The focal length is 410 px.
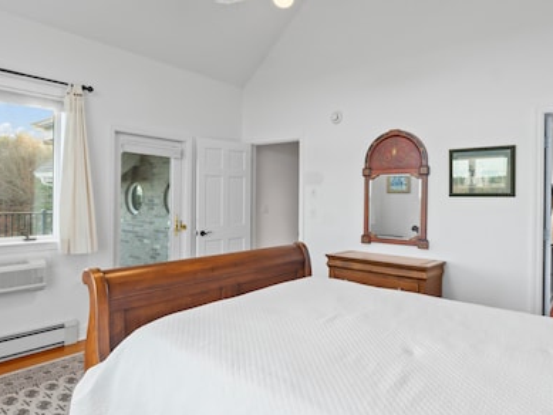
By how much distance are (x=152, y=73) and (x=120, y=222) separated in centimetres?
156

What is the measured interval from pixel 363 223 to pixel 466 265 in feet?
3.33

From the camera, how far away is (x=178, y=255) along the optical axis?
4.54 metres

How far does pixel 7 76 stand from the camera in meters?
3.16

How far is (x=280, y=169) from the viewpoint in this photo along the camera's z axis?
5.84 meters

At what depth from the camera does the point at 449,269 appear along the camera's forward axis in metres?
3.62

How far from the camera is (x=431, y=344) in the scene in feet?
4.81

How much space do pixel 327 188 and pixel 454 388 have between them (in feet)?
11.0

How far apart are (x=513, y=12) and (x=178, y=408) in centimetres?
366

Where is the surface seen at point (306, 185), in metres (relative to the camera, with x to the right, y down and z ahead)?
(0.33, -0.25, 4.57)

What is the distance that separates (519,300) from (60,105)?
13.5 feet

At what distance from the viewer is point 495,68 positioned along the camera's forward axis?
338cm

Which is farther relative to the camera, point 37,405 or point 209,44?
point 209,44

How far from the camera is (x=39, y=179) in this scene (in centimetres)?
353

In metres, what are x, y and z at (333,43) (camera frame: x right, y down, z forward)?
(0.59, -1.73, 4.34)

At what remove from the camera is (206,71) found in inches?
184

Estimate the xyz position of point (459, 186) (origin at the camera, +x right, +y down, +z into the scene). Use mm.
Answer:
(1567, -179, 3574)

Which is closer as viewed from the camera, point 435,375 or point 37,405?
point 435,375

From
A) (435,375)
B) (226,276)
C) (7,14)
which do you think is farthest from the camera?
(7,14)

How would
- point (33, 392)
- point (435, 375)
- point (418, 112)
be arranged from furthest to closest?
point (418, 112) → point (33, 392) → point (435, 375)

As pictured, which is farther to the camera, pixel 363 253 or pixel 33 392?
pixel 363 253

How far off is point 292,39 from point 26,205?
10.5 ft

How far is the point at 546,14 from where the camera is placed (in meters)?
3.14
